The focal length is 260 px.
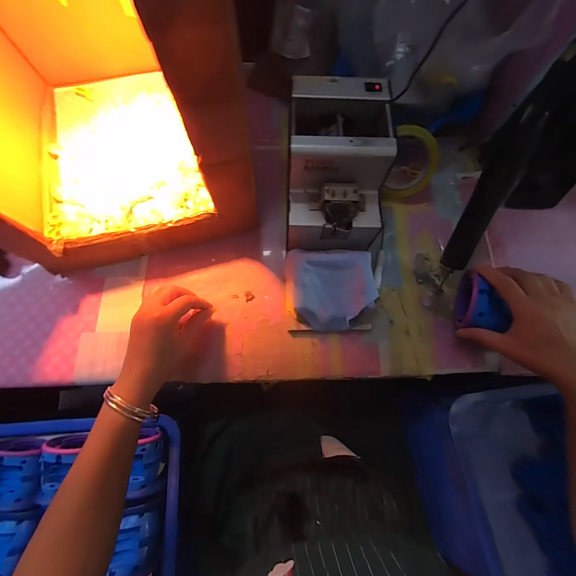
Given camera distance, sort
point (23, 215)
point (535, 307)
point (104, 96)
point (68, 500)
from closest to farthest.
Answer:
1. point (68, 500)
2. point (535, 307)
3. point (23, 215)
4. point (104, 96)

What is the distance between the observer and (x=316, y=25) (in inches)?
17.39

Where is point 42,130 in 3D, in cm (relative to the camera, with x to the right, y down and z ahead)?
(-41.6, -26.6, 44.8)

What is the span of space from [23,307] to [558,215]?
0.839 metres

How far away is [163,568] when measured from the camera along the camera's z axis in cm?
37.9

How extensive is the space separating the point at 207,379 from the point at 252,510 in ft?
0.606

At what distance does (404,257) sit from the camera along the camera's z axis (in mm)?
420

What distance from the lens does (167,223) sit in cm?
35.5

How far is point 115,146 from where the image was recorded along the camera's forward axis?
48.0 cm

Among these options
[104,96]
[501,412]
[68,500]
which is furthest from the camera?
[501,412]

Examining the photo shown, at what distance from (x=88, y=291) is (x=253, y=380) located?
279mm

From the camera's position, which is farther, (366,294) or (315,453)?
(315,453)

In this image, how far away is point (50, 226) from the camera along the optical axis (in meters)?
0.407

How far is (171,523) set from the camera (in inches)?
15.44

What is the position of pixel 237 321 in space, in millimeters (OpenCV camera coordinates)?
(-74, 49, 384)

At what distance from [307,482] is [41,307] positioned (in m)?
0.457

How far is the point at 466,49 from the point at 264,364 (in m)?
0.505

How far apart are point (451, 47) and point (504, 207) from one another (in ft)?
0.814

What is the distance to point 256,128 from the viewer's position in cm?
45.7

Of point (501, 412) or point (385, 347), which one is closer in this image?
point (385, 347)

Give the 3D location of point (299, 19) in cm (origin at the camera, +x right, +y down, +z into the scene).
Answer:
(1.7, -40.6, 40.0)

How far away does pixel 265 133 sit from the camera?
1.498ft

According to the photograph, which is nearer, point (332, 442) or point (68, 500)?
point (68, 500)
